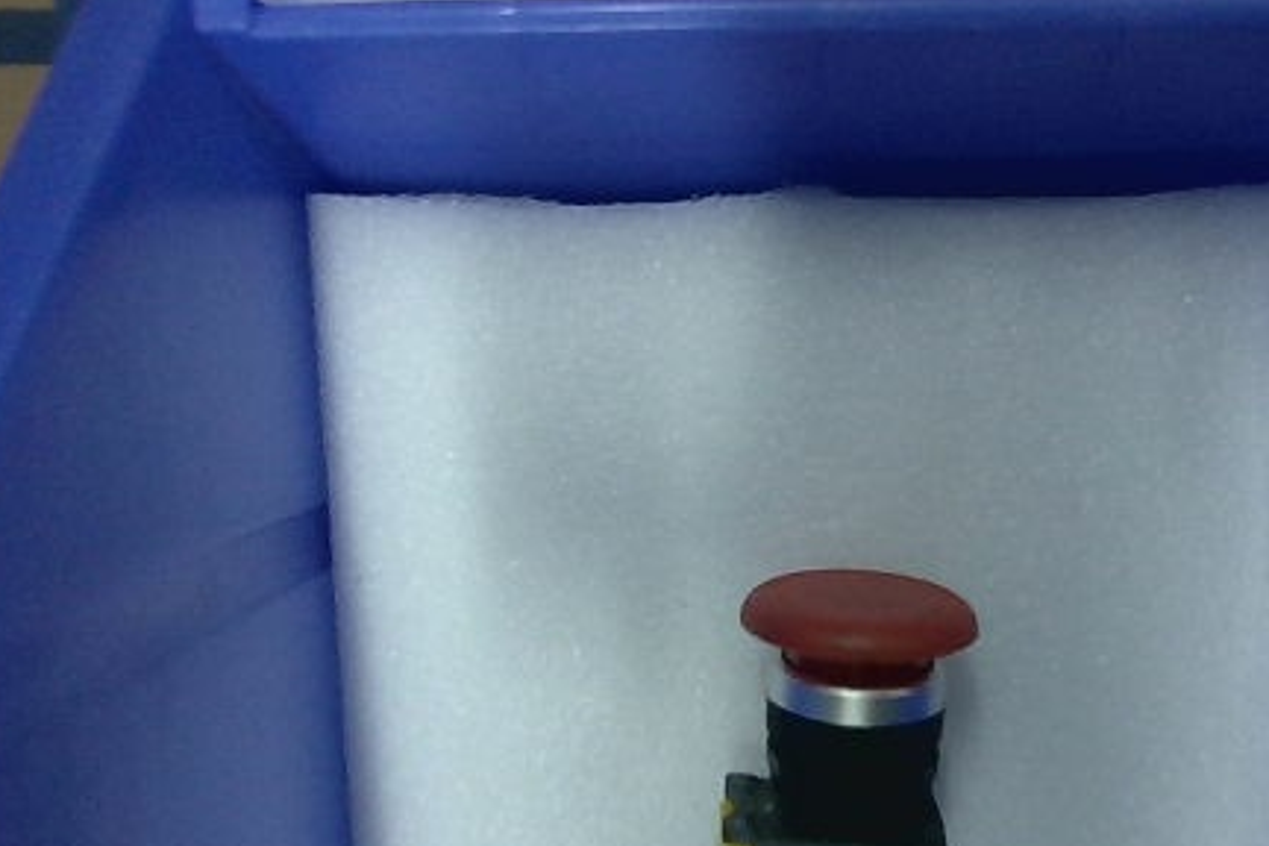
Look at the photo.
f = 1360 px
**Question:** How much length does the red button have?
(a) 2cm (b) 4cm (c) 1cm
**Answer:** (b) 4cm

